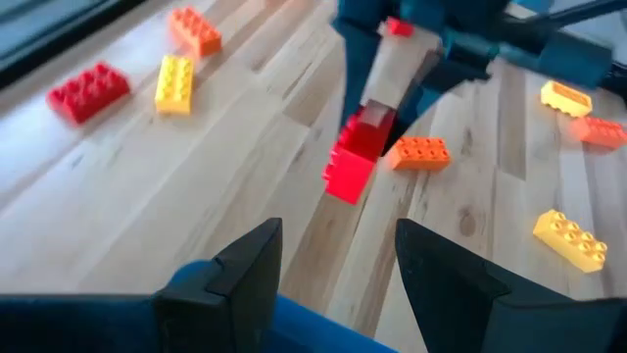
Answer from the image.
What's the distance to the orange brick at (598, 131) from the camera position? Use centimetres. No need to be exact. approximately 44 centimetres
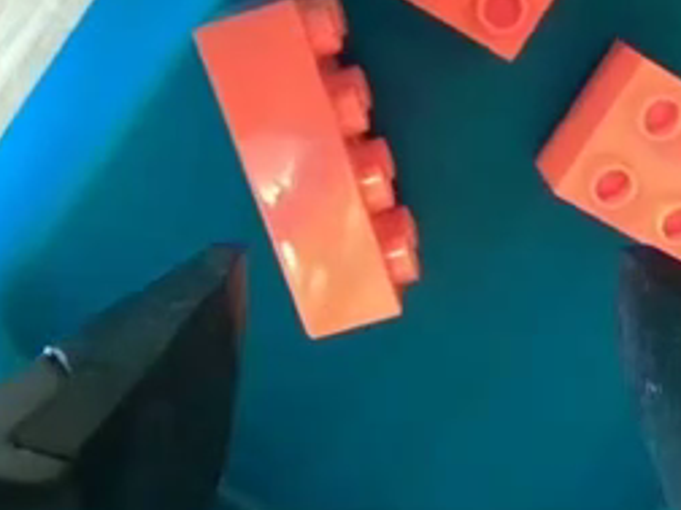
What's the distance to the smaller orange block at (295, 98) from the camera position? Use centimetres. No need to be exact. approximately 16 centimetres
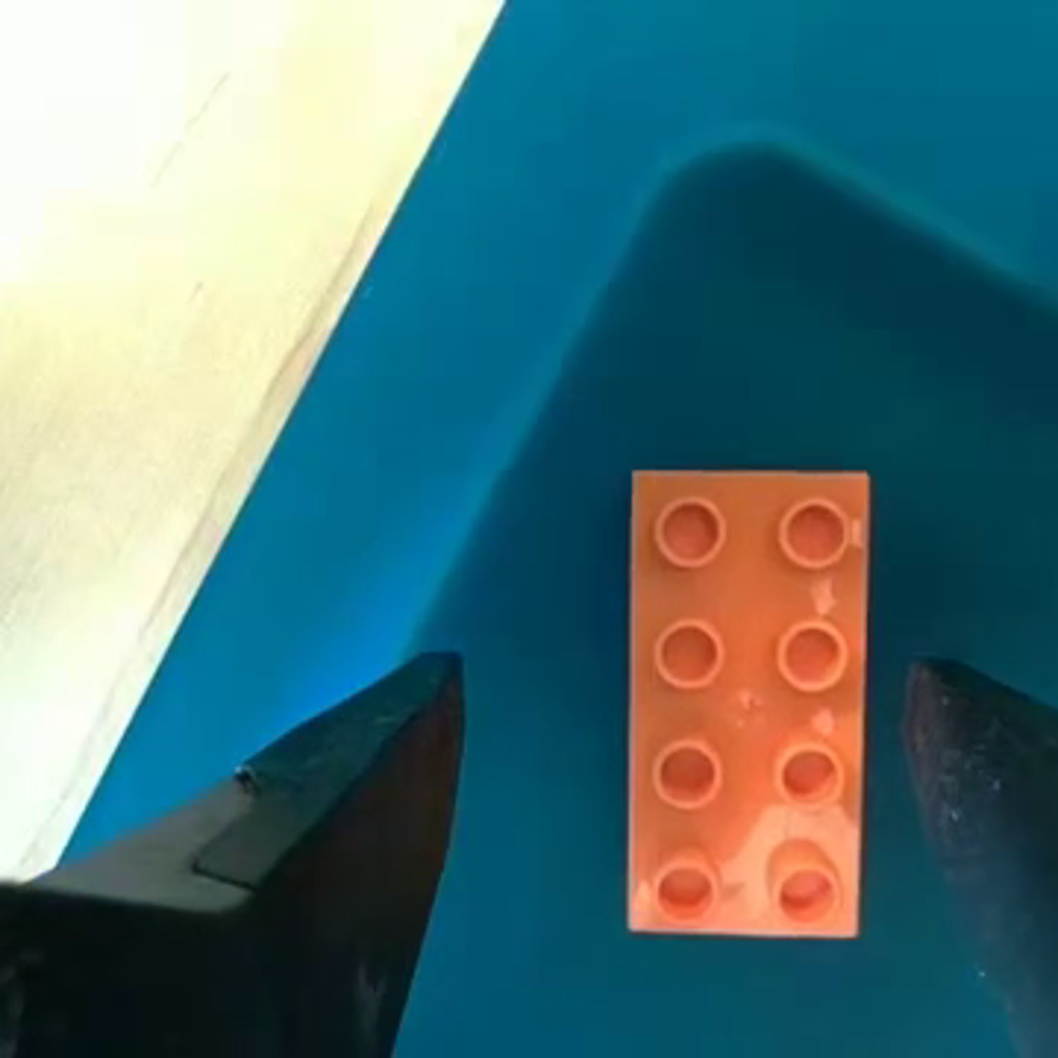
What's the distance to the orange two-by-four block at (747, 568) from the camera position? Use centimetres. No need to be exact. approximately 12 centimetres
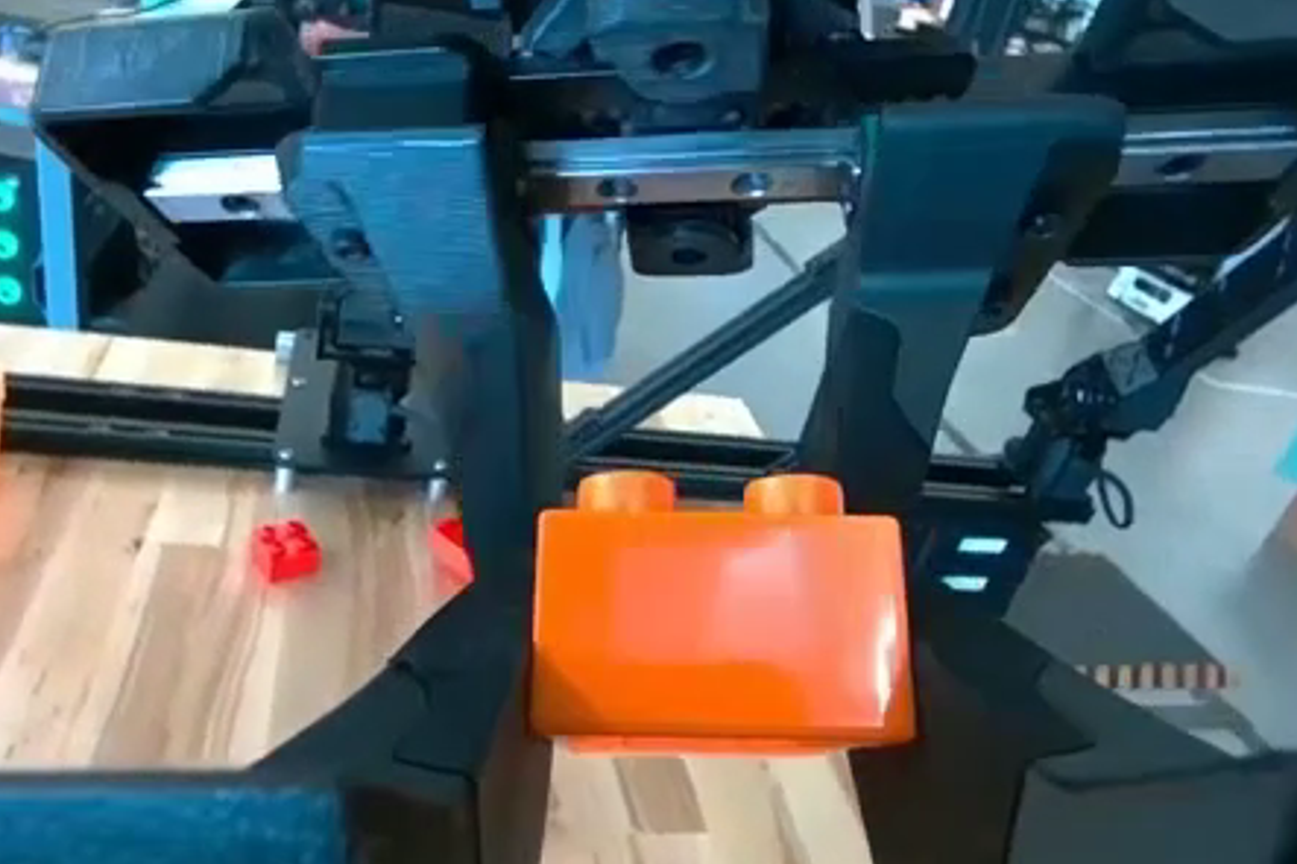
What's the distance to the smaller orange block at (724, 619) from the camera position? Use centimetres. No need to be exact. approximately 9 centimetres
